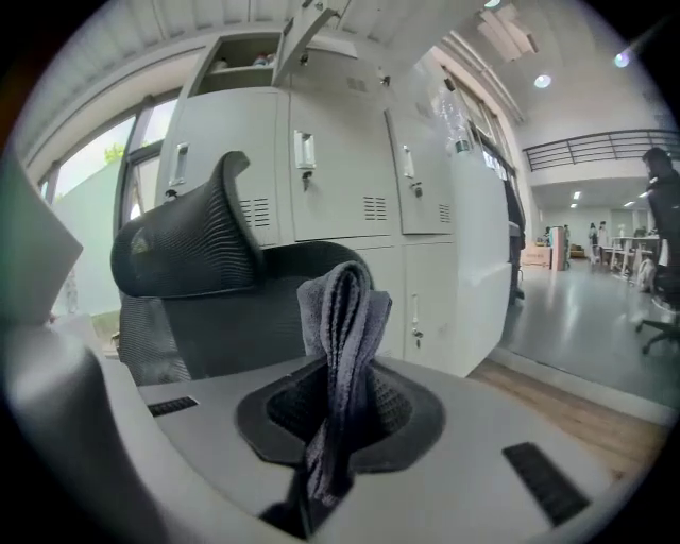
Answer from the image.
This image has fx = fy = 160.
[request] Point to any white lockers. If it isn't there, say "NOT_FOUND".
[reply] x=351, y=159
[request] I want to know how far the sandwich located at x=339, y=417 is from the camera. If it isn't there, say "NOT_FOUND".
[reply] NOT_FOUND
